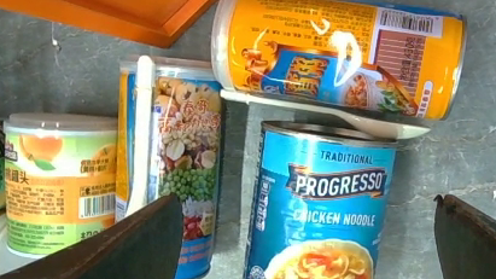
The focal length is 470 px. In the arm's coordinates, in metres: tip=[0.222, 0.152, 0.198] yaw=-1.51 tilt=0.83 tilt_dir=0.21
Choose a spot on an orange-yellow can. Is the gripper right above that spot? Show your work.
Orange-yellow can: pixel (389, 59)
Going straight down, the gripper lands at: (337, 175)
Offset right in the image ≈ 0.027 m
Offset up in the image ≈ 0.063 m
Image right, in the arm's axes = (cos(yaw), sin(yaw)) = (cos(-1.51), sin(-1.51)) = (0.061, -0.998)
Image up, in the arm's axes = (-sin(yaw), cos(yaw)) = (0.998, 0.061)
Move = offset right · image right + offset up · image up = 0.027 · (0.061, -0.998) + 0.063 · (0.998, 0.061) = (0.065, -0.023) m
New position = tip + move = (0.222, 0.152) + (0.065, -0.023) = (0.287, 0.129) m
Length of the move = √(0.065² + (-0.023)²) = 0.069 m
Lined up (within 0.02 m)? 0.069 ≥ 0.02, so no
